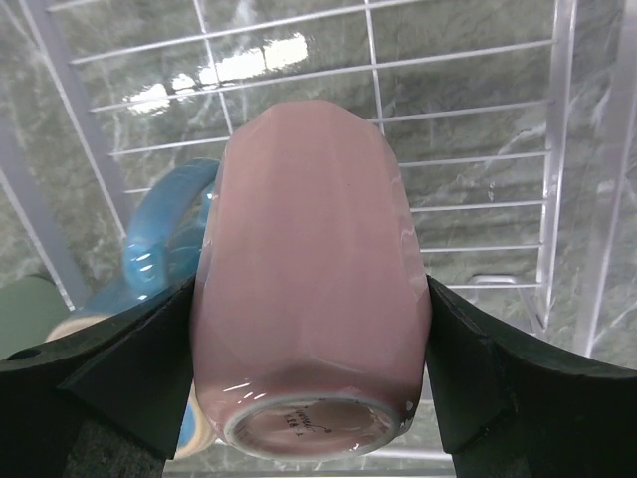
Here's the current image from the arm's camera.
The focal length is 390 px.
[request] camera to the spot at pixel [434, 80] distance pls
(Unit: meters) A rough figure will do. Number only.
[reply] 0.23
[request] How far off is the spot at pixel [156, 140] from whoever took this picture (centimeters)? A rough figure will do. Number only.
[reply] 28
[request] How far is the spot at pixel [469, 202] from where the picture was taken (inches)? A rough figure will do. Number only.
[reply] 10
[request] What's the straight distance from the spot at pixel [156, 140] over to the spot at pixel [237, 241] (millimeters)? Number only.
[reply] 209
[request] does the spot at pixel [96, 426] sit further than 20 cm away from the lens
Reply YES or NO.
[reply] NO.
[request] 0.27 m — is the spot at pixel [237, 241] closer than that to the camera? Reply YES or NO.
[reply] YES.
